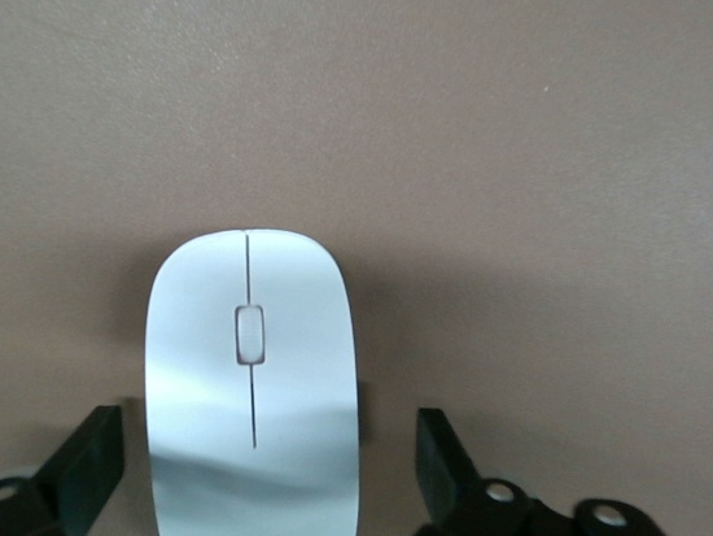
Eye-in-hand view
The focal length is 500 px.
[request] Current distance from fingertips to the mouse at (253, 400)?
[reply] I estimate 31 millimeters.
